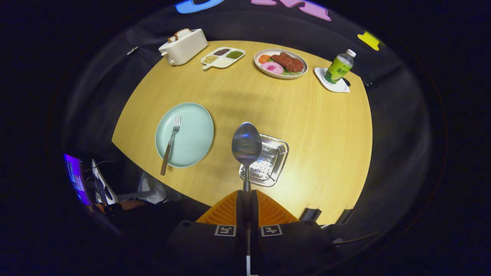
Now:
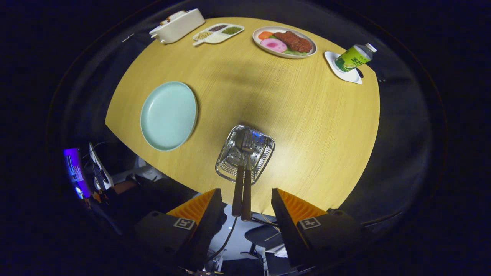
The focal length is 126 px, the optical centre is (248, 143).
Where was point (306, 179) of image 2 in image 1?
[317, 184]
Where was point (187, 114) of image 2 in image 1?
[203, 133]
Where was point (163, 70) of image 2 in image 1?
[175, 93]
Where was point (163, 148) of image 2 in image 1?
[179, 165]
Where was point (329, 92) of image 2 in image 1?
[323, 105]
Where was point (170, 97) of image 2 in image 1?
[186, 118]
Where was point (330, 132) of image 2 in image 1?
[330, 139]
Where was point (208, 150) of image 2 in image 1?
[224, 165]
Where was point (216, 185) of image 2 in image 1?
hidden
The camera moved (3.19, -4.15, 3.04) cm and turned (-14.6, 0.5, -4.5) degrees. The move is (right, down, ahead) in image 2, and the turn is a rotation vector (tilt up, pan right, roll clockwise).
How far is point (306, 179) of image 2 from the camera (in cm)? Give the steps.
Same point in image 1: (317, 184)
Lens distortion: too large to triangulate
Depth by eye: about 29.0 cm
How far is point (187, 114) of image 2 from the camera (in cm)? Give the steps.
Same point in image 1: (203, 133)
Lens distortion: too large to triangulate
Depth by eye: about 28.3 cm
